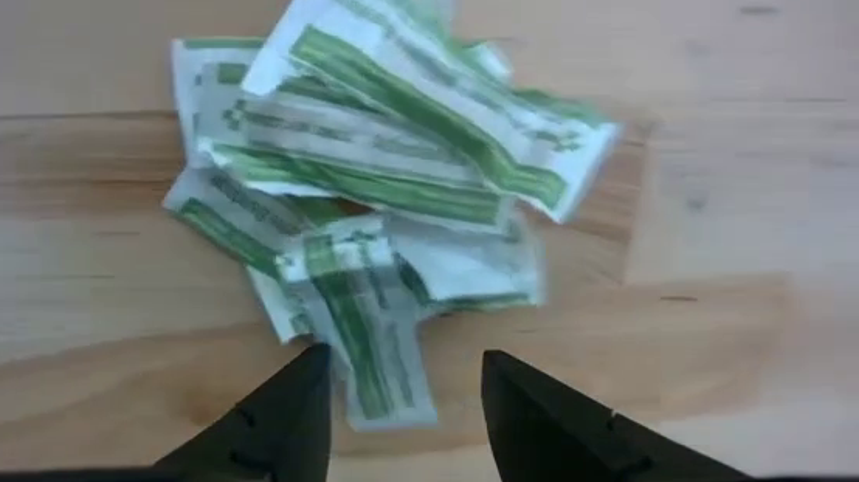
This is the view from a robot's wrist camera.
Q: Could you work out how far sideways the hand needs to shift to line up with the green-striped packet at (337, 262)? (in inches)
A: left: 0.6 inches
